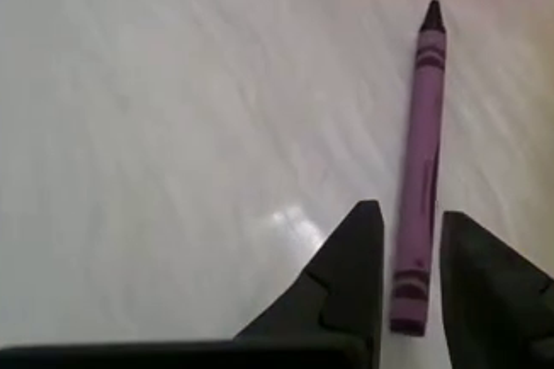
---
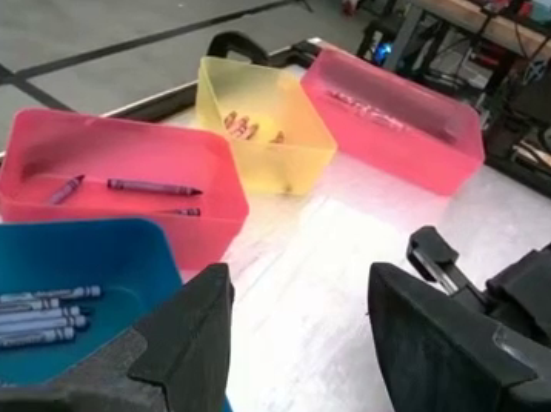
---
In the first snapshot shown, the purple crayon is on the right.
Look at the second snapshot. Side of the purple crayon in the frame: left.
